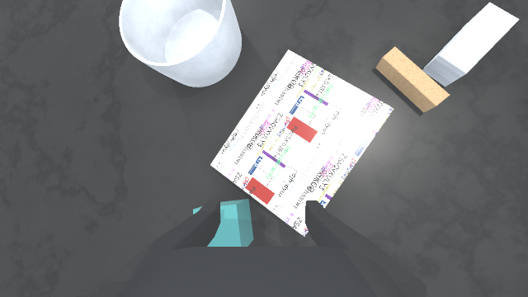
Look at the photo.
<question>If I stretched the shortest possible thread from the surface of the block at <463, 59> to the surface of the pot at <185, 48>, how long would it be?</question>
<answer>9 inches</answer>
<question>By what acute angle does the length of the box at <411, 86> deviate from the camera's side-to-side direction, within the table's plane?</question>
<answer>50 deg</answer>
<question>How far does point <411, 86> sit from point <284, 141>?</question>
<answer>6 inches</answer>
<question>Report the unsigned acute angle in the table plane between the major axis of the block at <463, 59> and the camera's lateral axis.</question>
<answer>46 deg</answer>
